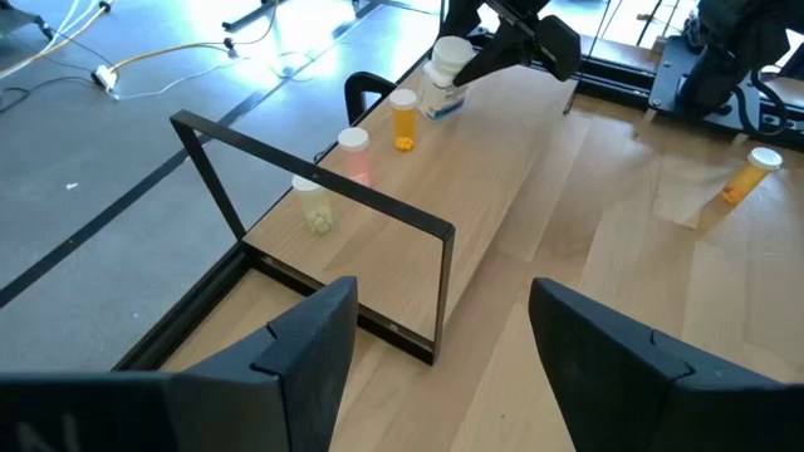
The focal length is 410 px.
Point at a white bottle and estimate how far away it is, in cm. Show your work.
Pixel: (442, 98)
Endpoints: (436, 120), (453, 37)
Size in the image = √((453 − 436)² + (120 − 37)²) = 85 px
True size ≈ 8.9 cm
Depth = focal length × true size / size in the image = 410 × 8.9 / 85 = 42.9 cm
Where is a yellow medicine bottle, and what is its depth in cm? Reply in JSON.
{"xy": [763, 163], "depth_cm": 40.0}
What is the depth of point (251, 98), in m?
1.92
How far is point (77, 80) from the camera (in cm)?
202.2
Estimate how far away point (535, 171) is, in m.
0.48
